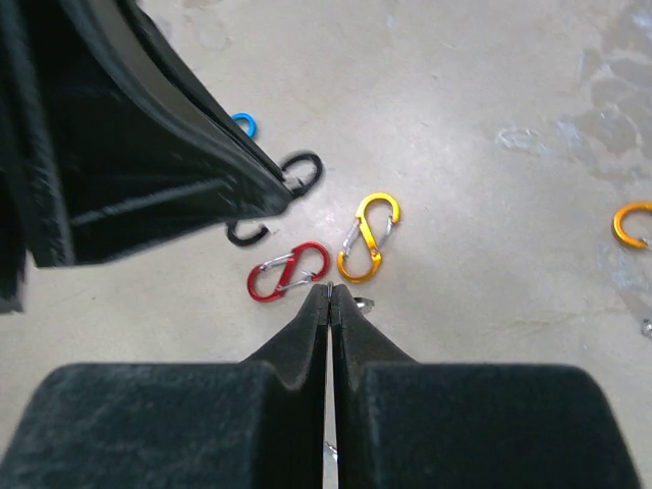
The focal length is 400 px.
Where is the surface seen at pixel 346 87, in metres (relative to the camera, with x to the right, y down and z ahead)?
(0.009, -0.101, 0.248)

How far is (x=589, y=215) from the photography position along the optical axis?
19.1 centimetres

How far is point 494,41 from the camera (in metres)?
0.23

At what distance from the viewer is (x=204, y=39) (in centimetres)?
29.5

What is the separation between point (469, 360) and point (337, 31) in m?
0.22

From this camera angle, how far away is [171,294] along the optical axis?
0.25m

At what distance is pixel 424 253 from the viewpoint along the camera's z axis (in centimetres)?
20.9

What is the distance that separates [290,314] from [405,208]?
0.09m

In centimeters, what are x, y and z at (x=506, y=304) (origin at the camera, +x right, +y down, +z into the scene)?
(8.4, 2.6, 19.2)

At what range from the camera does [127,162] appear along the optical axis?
115 millimetres

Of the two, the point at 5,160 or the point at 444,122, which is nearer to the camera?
the point at 5,160

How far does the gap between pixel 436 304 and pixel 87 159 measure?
0.16 meters

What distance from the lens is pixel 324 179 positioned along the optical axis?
237 millimetres

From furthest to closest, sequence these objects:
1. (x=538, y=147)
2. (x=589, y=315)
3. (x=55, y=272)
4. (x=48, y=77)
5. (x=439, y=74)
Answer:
(x=55, y=272) > (x=439, y=74) > (x=538, y=147) > (x=589, y=315) > (x=48, y=77)

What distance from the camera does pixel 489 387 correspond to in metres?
0.03

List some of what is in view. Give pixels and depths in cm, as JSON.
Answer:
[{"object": "orange clip", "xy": [368, 236], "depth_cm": 21.5}, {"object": "thin metal key", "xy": [331, 288], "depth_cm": 14.0}, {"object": "red clip", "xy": [288, 271], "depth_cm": 22.3}]

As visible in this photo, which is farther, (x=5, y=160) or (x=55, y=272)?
(x=55, y=272)

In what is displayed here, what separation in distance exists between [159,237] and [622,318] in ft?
0.64
